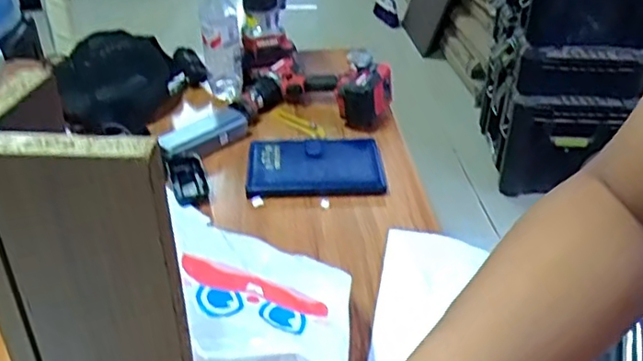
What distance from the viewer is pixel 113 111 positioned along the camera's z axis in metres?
1.065

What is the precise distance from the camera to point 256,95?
111.6cm

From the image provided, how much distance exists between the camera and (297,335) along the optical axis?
55.0cm

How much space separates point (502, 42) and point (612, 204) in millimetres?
1849

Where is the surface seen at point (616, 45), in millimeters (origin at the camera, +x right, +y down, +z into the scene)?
(857, -392, 1776)

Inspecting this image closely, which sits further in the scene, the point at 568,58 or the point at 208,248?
the point at 568,58

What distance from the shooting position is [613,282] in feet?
1.140

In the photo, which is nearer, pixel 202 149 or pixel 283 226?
pixel 283 226

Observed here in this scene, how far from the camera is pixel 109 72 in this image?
126.0cm

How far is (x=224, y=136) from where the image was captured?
1021mm

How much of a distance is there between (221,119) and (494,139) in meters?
1.470

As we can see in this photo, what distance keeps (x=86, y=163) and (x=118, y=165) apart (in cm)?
1.5

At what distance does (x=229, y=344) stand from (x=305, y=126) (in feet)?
1.975

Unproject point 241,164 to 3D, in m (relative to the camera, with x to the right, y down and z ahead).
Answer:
(-0.133, -0.027, 1.009)

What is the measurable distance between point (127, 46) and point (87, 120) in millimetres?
255

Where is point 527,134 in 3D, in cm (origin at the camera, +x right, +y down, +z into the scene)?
(65.6, -14.5, 194.6)

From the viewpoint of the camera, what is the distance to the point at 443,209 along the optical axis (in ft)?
7.524

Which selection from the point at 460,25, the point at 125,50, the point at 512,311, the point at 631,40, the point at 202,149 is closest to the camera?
the point at 512,311

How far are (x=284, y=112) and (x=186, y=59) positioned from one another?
0.250m

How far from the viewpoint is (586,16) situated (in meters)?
1.800

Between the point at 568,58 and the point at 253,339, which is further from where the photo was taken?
the point at 568,58

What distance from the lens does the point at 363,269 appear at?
0.769 meters

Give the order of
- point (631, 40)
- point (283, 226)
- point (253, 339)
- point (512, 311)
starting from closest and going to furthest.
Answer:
1. point (512, 311)
2. point (253, 339)
3. point (283, 226)
4. point (631, 40)
